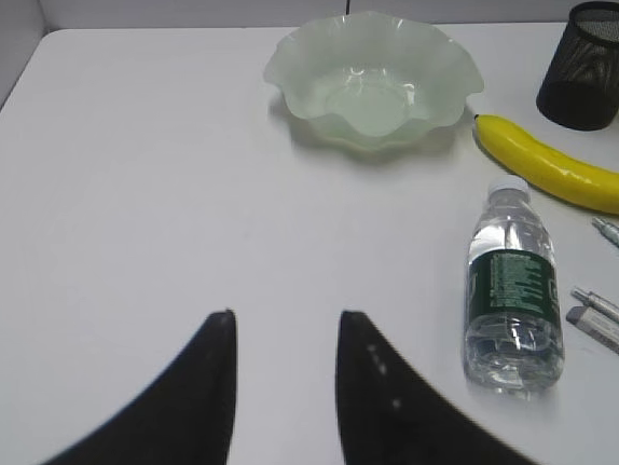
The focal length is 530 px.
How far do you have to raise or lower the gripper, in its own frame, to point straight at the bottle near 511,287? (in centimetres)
You'd move 9.3 cm down.

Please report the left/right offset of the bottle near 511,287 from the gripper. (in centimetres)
Should be 14.6 cm to the right.

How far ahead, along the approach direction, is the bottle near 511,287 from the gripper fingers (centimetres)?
That'd be 19.9 cm.

